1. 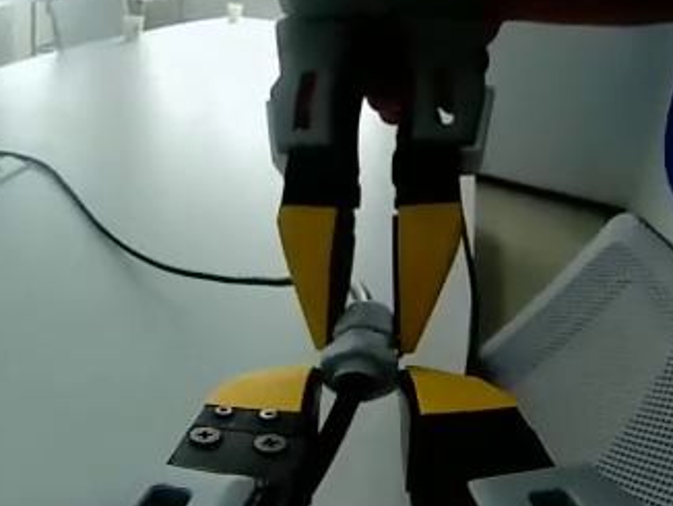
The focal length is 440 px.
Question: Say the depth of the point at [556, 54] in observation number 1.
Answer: 192.4 cm

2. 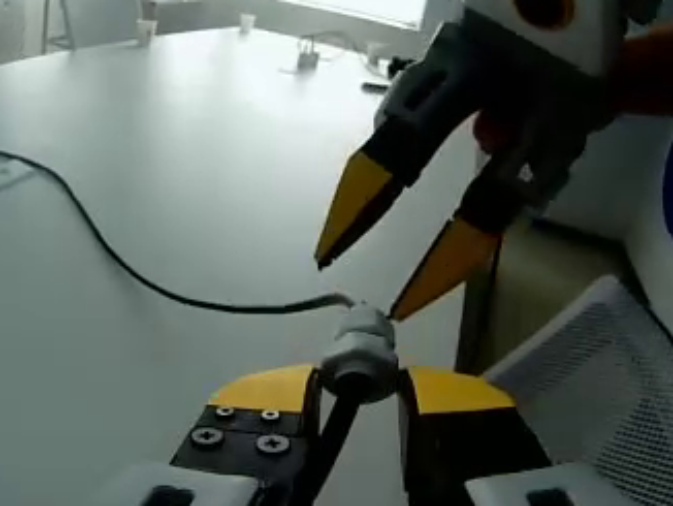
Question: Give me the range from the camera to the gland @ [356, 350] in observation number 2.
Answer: 12.0 cm

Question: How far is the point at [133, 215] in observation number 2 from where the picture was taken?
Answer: 48.0 cm

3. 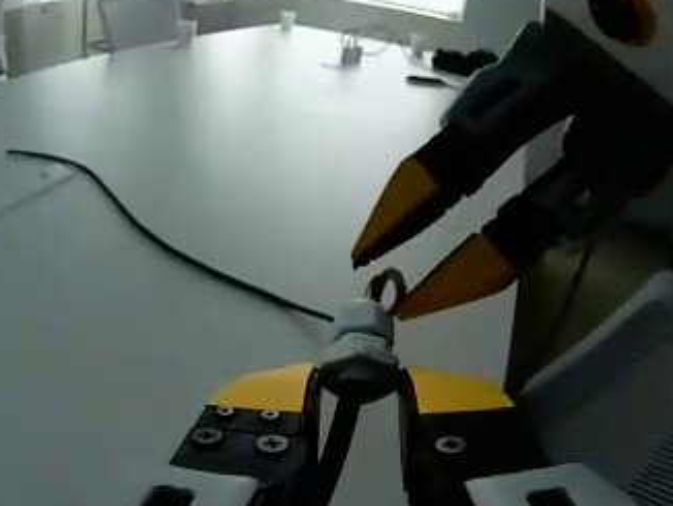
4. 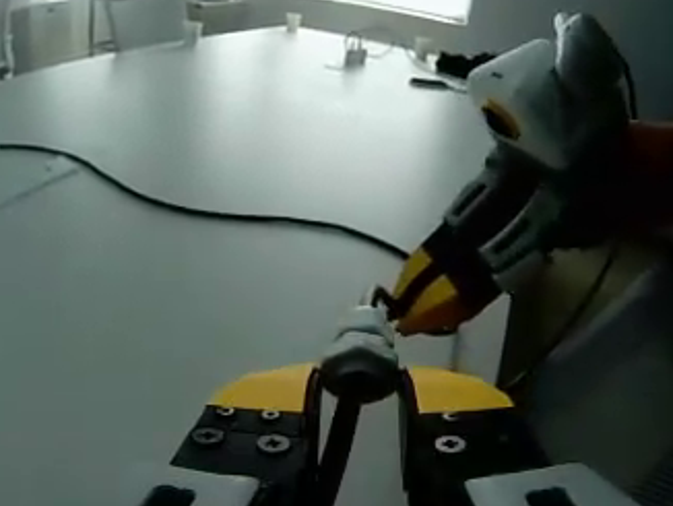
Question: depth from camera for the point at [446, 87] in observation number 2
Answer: 18.4 cm

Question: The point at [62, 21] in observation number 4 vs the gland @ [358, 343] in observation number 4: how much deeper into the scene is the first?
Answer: 261.4 cm

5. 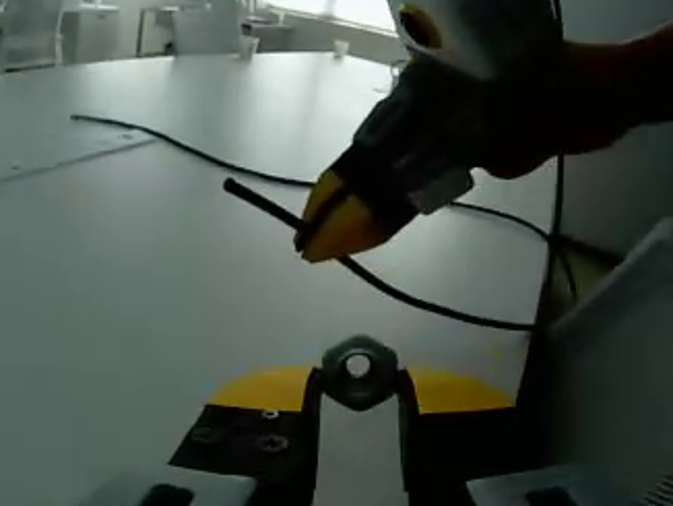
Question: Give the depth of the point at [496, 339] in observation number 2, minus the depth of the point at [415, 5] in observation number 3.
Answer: -60.2 cm

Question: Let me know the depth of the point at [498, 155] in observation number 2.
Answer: 17.9 cm

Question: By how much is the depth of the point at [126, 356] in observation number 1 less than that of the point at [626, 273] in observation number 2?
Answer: 180.9 cm

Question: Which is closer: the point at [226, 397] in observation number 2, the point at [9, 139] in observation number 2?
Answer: the point at [226, 397] in observation number 2

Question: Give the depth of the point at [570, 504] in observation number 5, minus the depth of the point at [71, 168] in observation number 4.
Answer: -48.0 cm

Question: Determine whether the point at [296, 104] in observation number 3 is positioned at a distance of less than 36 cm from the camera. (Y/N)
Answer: N

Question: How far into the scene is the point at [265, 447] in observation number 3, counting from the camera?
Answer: 8.0 cm

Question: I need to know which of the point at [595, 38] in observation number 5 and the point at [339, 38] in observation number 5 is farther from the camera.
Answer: the point at [339, 38] in observation number 5

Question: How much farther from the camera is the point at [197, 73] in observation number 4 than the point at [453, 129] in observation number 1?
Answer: 87.8 cm

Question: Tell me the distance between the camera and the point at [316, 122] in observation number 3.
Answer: 80.7 cm

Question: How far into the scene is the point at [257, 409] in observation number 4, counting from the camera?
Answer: 9.6 cm

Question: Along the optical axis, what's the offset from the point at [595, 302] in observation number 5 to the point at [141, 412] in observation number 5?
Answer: -8.9 cm

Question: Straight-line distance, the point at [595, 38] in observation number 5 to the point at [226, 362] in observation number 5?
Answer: 250.8 cm

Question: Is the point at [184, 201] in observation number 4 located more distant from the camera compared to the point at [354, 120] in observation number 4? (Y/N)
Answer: N

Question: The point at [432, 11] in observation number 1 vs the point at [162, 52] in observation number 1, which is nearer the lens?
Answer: the point at [432, 11] in observation number 1

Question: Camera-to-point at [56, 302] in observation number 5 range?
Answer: 29.9 cm

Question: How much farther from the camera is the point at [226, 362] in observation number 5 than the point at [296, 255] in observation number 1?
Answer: 15.7 cm

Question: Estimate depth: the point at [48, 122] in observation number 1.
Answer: 60.4 cm

